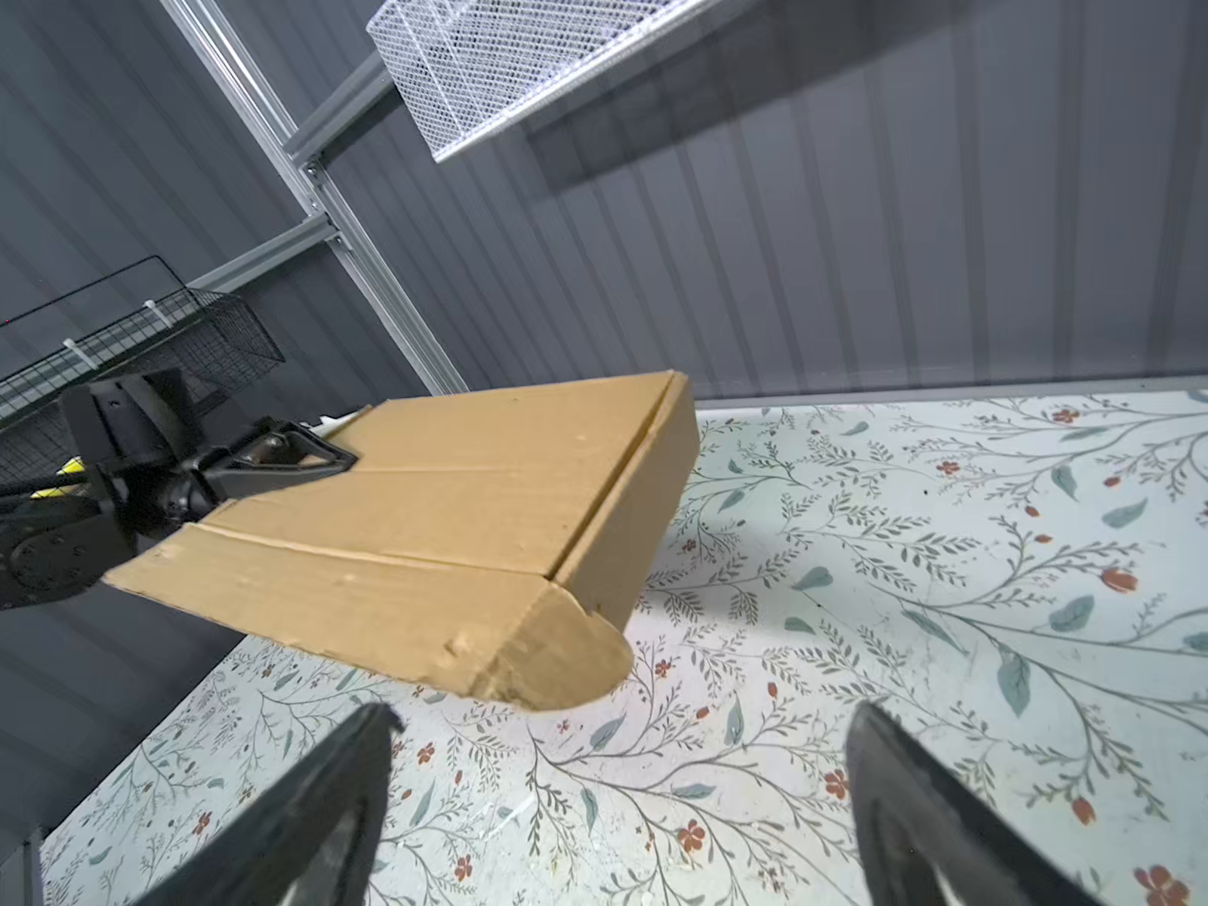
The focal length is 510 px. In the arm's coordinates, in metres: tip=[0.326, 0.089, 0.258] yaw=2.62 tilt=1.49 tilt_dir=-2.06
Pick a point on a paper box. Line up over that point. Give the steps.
Paper box: at (454, 510)
Going straight down, the gripper lands: below the picture
Gap right in the picture ~ -0.097 m
Gap up in the picture ~ 0.140 m
Picture right, in the arm's axes = (cos(yaw), sin(yaw)) = (cos(2.62), sin(2.62)) = (-0.867, 0.498)
Picture up, in the arm's axes = (-sin(yaw), cos(yaw)) = (-0.498, -0.867)
Move = gap right * picture right + gap up * picture up = -0.097 * (-0.867, 0.498) + 0.140 * (-0.498, -0.867) = (0.014, -0.170) m
New position = tip + move = (0.326, 0.089) + (0.014, -0.170) = (0.340, -0.081) m
Distance to move = sqrt(0.014**2 + (-0.170)**2) = 0.171 m
Already lined up (within 0.02 m)? 0.171 >= 0.02, so no
